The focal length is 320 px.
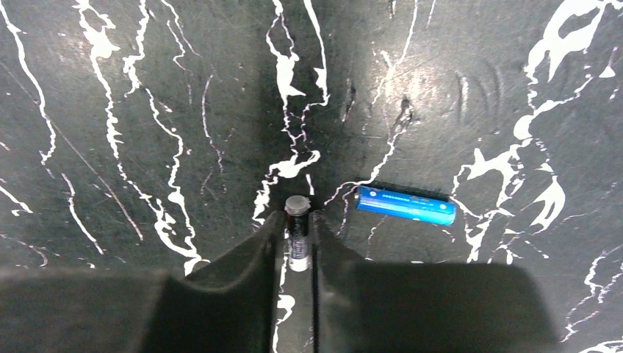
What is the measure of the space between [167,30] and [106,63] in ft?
0.091

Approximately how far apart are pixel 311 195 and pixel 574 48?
10.8cm

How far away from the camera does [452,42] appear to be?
0.342ft

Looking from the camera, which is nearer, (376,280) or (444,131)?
(376,280)

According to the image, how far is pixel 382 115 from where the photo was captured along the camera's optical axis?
121mm

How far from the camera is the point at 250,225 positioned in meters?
0.158

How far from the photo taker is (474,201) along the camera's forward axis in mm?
142

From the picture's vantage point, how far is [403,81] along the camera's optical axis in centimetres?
11.2

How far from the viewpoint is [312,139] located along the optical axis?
128 mm

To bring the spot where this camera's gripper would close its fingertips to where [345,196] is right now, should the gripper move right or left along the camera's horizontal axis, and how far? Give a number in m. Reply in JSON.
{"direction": "right", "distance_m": 0.023}

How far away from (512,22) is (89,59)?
14.4 centimetres

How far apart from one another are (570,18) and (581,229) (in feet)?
0.330

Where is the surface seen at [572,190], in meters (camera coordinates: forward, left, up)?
(0.136, -0.112, -0.005)

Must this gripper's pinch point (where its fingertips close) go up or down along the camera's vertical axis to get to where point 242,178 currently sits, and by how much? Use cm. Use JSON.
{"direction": "up", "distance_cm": 1.8}

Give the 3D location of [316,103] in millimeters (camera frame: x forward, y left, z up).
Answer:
(119, -2, 28)

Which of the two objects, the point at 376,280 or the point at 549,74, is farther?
the point at 549,74

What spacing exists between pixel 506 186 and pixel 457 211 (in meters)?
0.023

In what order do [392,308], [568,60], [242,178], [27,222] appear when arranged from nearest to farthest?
[392,308]
[568,60]
[242,178]
[27,222]

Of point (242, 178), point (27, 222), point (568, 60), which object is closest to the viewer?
point (568, 60)

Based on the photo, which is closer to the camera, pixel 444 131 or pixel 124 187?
pixel 444 131

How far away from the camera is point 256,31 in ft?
0.346

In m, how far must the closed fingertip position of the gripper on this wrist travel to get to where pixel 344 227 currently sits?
0.025

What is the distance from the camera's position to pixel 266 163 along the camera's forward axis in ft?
0.445

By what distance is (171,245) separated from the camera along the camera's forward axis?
0.557 feet

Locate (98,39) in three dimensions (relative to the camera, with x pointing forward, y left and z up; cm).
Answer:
(10.9, 7.4, 4.9)

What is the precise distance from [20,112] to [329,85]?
0.124 metres

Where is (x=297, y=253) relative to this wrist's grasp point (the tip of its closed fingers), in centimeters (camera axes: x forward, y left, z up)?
(0.8, -0.1, -1.9)
